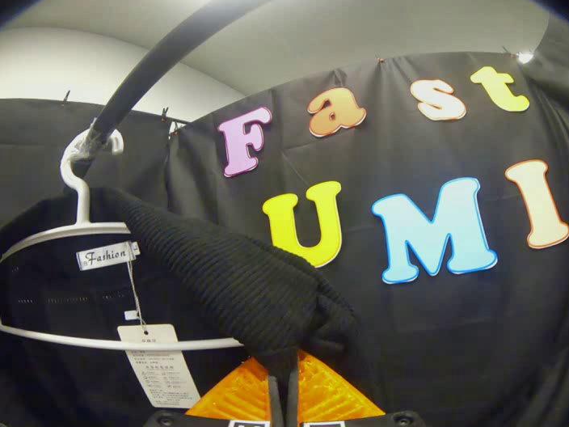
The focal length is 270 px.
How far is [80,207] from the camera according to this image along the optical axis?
0.510ft

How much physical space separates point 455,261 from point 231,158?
91.1cm

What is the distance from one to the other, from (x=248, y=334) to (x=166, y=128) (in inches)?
51.97

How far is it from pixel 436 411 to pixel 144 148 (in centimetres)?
172.7

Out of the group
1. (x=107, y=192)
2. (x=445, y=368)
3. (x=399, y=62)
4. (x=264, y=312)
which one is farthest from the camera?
(x=399, y=62)

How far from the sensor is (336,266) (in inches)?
31.26

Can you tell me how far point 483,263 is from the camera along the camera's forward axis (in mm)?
541

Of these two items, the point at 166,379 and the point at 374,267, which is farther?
the point at 374,267

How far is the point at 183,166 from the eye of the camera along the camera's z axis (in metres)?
1.078

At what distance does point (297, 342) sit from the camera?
0.112 m

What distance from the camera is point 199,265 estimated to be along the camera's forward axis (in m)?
0.120

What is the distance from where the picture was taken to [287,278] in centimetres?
13.4

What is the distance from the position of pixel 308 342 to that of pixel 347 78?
102.0 cm

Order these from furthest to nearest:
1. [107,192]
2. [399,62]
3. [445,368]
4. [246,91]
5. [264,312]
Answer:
1. [246,91]
2. [399,62]
3. [445,368]
4. [107,192]
5. [264,312]

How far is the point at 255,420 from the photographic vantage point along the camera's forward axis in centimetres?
6.2

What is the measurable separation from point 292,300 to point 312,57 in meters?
2.551

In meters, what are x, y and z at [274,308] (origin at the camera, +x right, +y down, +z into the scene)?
(-0.005, 0.051, 0.117)

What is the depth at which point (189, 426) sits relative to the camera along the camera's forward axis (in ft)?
0.163

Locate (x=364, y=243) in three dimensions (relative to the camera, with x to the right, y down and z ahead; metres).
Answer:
(0.242, 0.101, 0.757)

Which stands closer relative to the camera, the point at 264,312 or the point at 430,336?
the point at 264,312

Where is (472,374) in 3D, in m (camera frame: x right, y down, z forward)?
(0.565, 0.516, 0.469)

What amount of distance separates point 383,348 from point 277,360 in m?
0.717
